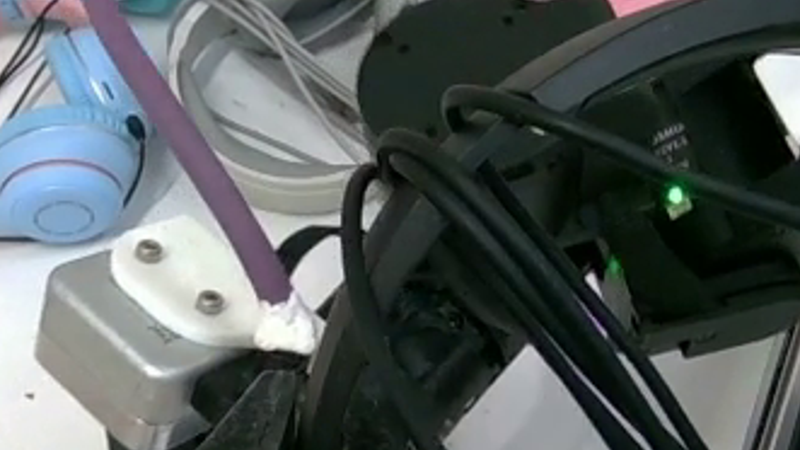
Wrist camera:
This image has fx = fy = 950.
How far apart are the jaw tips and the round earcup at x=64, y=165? 410 millimetres away.
